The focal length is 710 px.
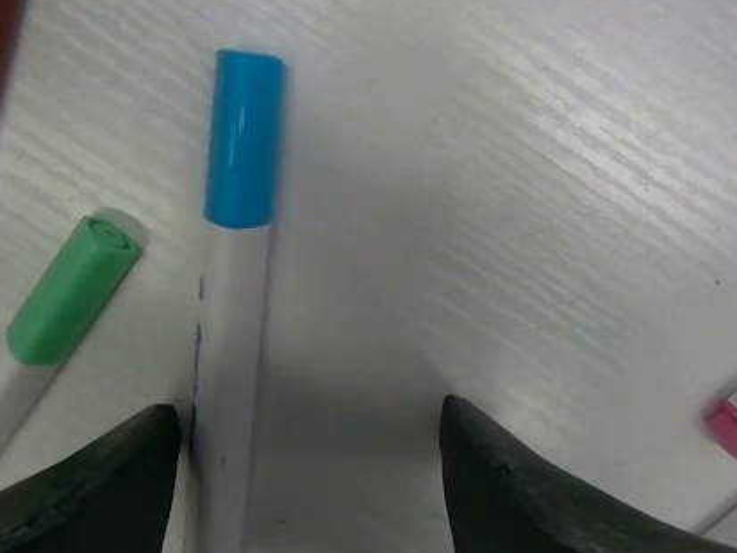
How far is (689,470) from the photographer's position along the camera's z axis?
14.8cm

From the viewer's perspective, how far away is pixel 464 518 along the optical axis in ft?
0.39

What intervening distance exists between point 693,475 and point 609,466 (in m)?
0.02

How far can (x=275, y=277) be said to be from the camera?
13.6 cm

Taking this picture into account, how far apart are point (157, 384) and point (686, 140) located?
0.11m

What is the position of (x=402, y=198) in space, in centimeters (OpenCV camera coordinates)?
(0.6, -1.4, 13.2)

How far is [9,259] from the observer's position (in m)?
0.14

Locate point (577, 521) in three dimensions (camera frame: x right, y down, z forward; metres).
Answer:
(0.024, 0.029, 0.082)

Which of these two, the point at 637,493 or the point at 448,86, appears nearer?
the point at 448,86

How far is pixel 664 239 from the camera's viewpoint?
0.14 metres

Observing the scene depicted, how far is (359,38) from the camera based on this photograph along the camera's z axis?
0.409 ft

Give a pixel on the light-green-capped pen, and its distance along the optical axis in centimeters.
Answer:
[24, 361], 13.4 centimeters

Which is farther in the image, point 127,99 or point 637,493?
point 637,493

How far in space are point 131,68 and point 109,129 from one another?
0.01 m

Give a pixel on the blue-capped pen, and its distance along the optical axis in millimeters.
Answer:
[225,338], 135 millimeters

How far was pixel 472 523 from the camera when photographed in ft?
0.37

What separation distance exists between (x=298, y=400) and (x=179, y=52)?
7.0cm

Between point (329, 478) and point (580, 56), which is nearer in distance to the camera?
point (580, 56)

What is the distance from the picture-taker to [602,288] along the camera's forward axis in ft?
0.45
